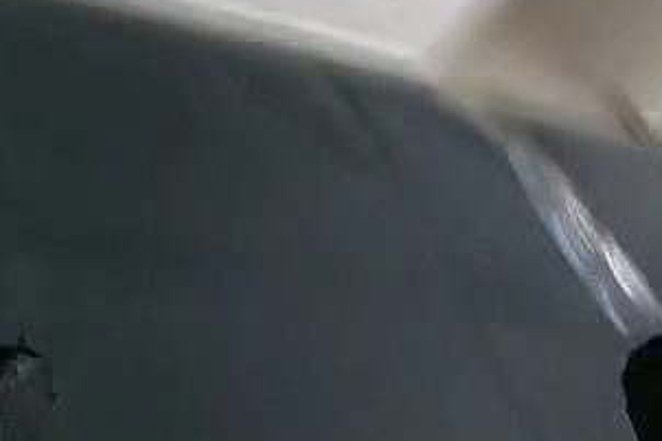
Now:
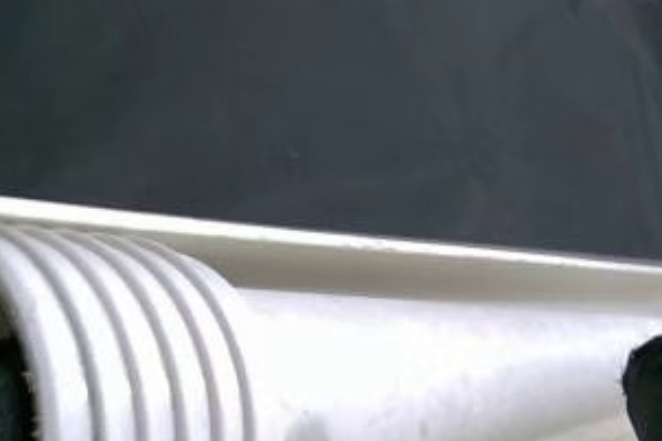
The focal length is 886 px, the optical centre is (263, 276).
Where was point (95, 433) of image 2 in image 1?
out of view
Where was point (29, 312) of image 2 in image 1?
out of view
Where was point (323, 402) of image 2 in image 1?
out of view
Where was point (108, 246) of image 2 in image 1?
out of view
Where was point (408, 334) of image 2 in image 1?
out of view
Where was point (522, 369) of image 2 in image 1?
out of view
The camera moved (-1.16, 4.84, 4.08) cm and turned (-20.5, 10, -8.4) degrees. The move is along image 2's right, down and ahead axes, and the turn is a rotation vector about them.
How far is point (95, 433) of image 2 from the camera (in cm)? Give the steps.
Same point in image 1: out of view, so can't triangulate
Depth ≈ 8.4 cm
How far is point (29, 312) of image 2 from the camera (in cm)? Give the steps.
Same point in image 1: out of view, so can't triangulate
Depth ≈ 8.2 cm
